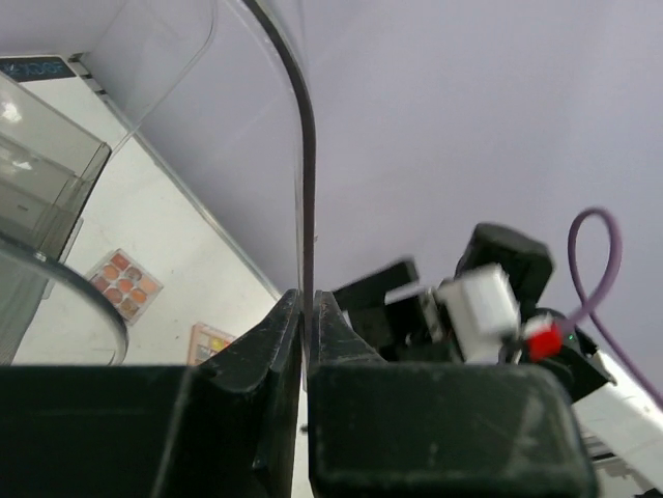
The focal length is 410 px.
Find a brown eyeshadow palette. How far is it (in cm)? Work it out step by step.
Pixel: (120, 279)
Edge pixels: (102, 260), (147, 306)
Apparent size = √((147 - 102)² + (306 - 260)²) = 64 px
Actual size ≈ 7.3 cm
Depth = focal length × actual size / apparent size = 410 × 7.3 / 64 = 46.8 cm
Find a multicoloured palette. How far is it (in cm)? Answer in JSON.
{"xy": [208, 341], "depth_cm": 52.6}
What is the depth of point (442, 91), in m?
0.537
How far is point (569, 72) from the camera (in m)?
0.487
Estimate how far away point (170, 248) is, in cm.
55.6
